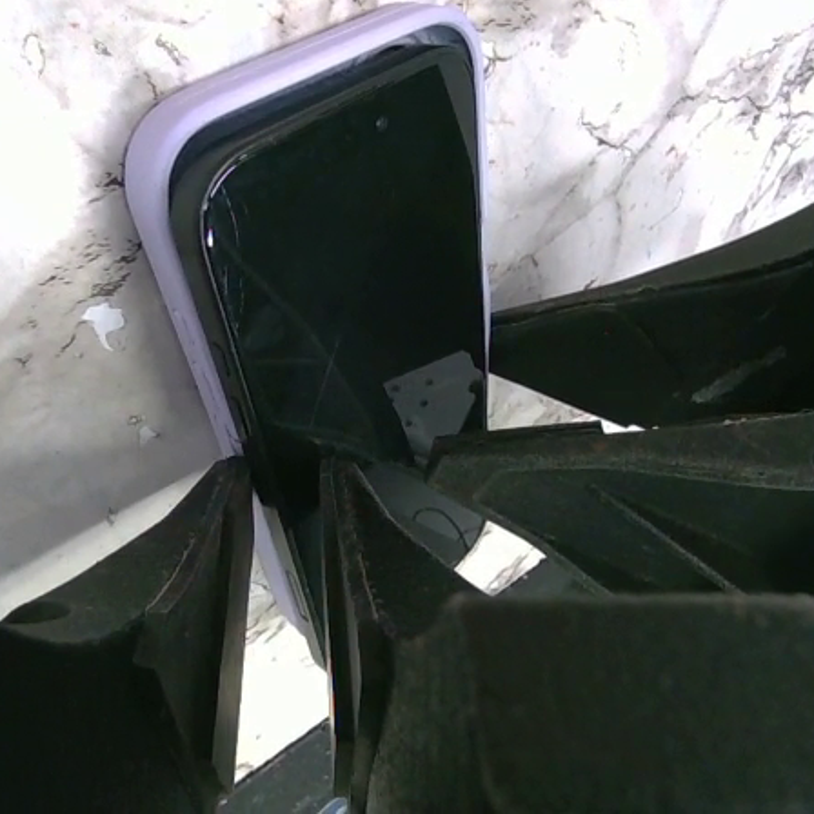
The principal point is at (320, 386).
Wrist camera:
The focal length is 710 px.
<question>Please report the offset of the phone from the fingertips as a signed x, y, z triple in m along the camera axes x right, y down, z forward.</question>
<answer>(0.004, -0.052, -0.030)</answer>
